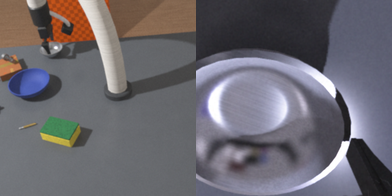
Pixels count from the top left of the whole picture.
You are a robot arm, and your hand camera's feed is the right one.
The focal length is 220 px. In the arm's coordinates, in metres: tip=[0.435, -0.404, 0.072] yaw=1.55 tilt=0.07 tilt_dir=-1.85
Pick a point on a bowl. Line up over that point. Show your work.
Bowl: at (254, 122)
Where the gripper would land: (261, 106)
Gap right in the picture ≈ -0.004 m
Gap up in the picture ≈ -0.012 m
Picture right, in the arm's axes = (cos(yaw), sin(yaw)) = (cos(1.55), sin(1.55)) = (0.021, 1.000)
Picture up, in the arm's axes = (-sin(yaw), cos(yaw)) = (-1.000, 0.021)
Move = gap right × picture right + gap up × picture up = -0.004 × (0.021, 1.000) + (-0.012) × (-1.000, 0.021) = (0.012, -0.004) m
Target = tip + move = (0.435, -0.404) + (0.012, -0.004) = (0.447, -0.408) m
Length of the move = √(0.012² + (-0.004)²) = 0.013 m
Already lined up (within 0.02 m)? 0.013 < 0.02, so yes
